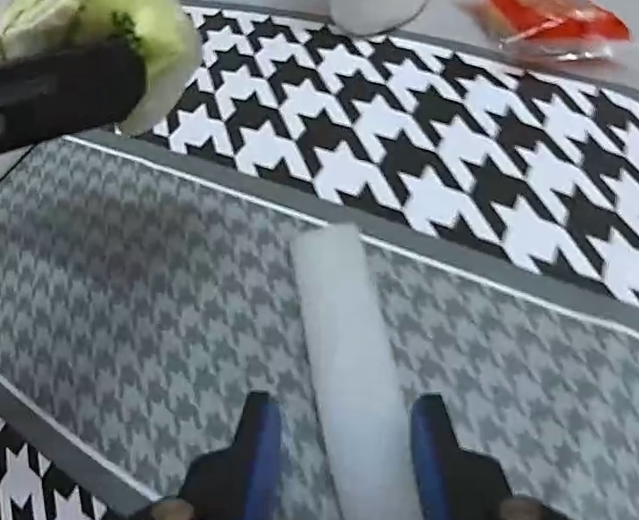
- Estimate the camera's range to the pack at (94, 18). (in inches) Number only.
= 4.0
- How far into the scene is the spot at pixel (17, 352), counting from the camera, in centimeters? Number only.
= 16.7
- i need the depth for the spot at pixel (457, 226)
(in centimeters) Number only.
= 18.0
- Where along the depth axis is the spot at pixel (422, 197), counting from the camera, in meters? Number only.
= 0.190
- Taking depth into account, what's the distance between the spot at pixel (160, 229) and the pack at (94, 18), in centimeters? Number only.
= 10.1
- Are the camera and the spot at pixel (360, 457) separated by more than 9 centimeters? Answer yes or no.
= yes
